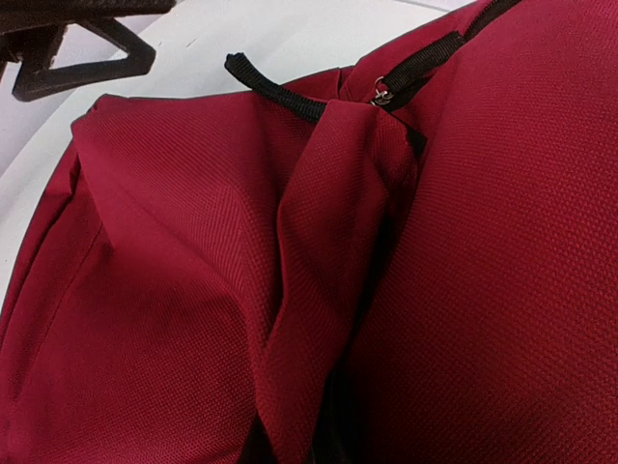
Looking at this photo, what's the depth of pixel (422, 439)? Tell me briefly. The range from the camera to pixel (422, 439) is 6.5 centimeters.
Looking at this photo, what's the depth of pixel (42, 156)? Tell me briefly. The range from the camera to pixel (42, 156) is 32.9 centimeters.
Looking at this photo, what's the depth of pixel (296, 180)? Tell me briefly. The range from the camera to pixel (296, 180) is 9.9 centimeters.
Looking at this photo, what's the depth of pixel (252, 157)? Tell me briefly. The range from the camera to pixel (252, 157) is 10.6 centimeters.
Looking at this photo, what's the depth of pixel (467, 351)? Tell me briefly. The range from the camera to pixel (467, 351) is 6.5 centimeters.
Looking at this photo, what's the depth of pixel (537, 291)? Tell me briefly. The range from the camera to pixel (537, 291) is 5.7 centimeters.
